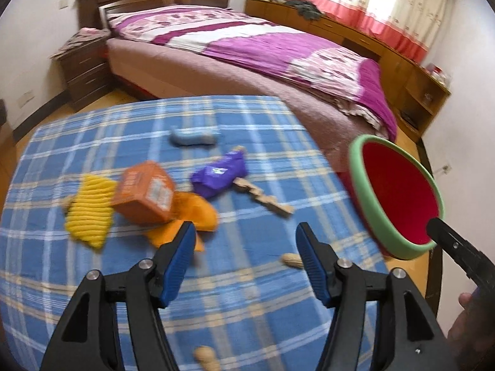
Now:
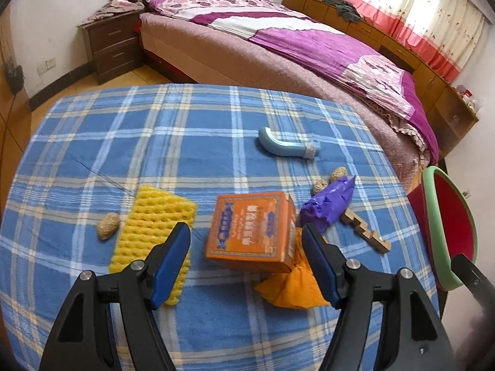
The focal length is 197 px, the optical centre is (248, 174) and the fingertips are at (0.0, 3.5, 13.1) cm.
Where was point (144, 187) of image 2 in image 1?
[91, 177]
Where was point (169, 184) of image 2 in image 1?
[107, 174]
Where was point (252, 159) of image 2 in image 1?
[164, 150]
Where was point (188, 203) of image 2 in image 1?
[112, 181]
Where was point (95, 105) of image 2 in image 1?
[64, 128]
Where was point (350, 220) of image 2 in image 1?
[243, 188]
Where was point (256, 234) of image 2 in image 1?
[130, 187]
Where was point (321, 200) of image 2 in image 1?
[202, 170]
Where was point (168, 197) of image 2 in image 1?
[101, 180]
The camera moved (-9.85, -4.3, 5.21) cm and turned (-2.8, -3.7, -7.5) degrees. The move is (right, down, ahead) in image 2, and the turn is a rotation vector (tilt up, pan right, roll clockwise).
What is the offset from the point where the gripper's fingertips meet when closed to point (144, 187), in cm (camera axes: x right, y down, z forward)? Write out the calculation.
Same point in image 1: (91, 177)
Lens distortion: too large to triangulate
Depth ≈ 14.2 cm
Right of the camera ≈ -8.3 cm
Down from the camera ≈ 1.0 cm
Offset = (right, down, depth) - fingertips = (-8.3, 1.0, 14.2) - (0.0, 3.5, 13.1) = (-8.3, -2.5, 1.1) cm
Between the fingers? no
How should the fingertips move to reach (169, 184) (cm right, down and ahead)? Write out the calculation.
Same point in image 1: (107, 174)
Lens distortion: too large to triangulate
Depth ≈ 16.9 cm
Right of the camera ≈ -7.2 cm
Down from the camera ≈ 0.9 cm
Offset = (right, down, depth) - fingertips = (-7.2, 0.9, 16.9) - (0.0, 3.5, 13.1) = (-7.2, -2.6, 3.8) cm
Between the fingers? no
